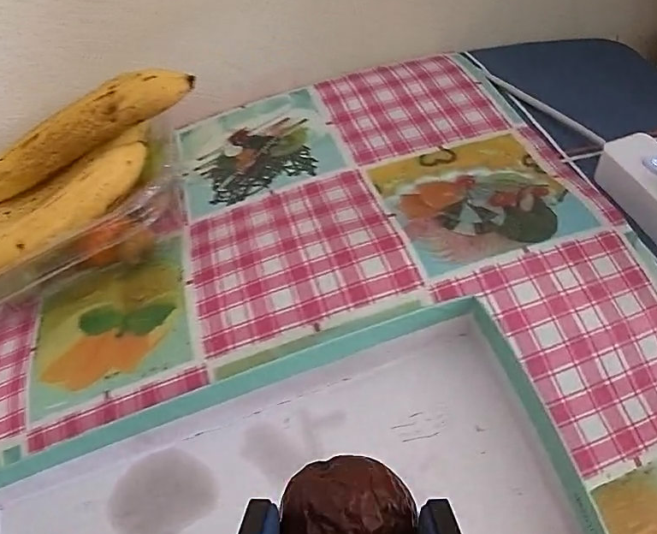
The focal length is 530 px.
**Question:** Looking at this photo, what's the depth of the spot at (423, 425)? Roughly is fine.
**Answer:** 9 inches

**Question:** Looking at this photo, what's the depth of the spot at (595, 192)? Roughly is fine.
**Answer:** 12 inches

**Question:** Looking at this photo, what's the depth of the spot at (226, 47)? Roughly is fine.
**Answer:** 16 inches

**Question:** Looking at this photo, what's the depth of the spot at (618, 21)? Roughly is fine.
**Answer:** 18 inches

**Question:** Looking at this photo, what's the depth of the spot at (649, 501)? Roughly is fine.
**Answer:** 7 inches

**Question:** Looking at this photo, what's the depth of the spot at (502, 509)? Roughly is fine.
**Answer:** 8 inches

